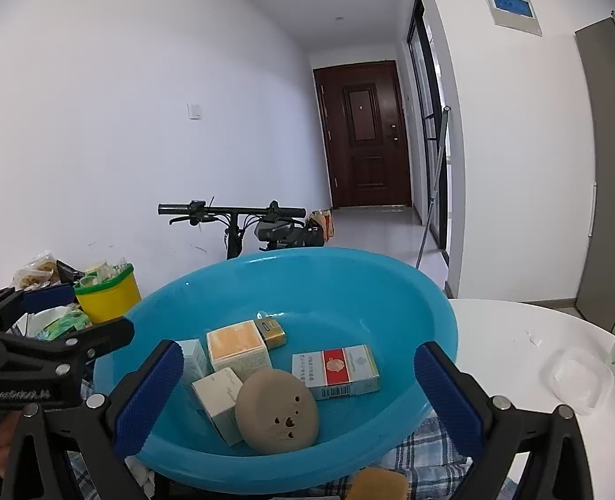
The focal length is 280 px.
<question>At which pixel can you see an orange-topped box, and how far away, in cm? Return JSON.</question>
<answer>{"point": [238, 344], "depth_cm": 26}</answer>
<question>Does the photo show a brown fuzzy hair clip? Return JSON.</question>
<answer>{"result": false}</answer>
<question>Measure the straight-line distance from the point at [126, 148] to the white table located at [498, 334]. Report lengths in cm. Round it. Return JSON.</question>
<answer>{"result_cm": 116}</answer>
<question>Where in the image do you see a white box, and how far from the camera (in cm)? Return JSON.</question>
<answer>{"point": [217, 388], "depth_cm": 21}</answer>
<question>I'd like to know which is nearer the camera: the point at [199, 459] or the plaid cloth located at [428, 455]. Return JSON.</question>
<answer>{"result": "point at [199, 459]"}</answer>
